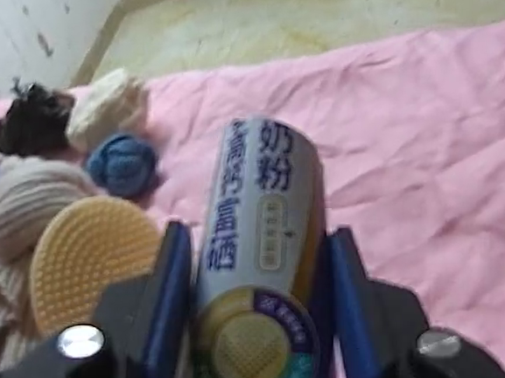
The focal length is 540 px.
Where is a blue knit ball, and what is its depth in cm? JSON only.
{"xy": [123, 162], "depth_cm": 27.4}
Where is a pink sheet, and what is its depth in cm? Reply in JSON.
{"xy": [498, 178], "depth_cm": 20.4}
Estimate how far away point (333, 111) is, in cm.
28.2
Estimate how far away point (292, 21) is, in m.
2.045
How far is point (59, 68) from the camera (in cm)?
201.2
